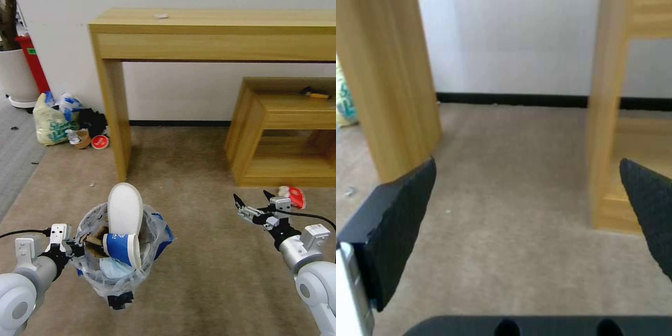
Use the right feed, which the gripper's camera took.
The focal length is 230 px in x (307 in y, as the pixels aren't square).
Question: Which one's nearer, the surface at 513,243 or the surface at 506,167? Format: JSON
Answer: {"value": "surface at 513,243"}

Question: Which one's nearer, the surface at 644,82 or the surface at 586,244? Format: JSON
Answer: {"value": "surface at 586,244"}

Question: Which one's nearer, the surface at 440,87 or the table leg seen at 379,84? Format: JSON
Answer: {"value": "table leg seen at 379,84"}

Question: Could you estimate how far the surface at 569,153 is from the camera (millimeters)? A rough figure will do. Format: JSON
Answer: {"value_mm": 892}

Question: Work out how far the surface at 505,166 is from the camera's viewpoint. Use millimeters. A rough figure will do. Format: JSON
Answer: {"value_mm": 867}

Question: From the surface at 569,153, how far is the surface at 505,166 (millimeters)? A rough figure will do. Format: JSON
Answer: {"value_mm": 258}

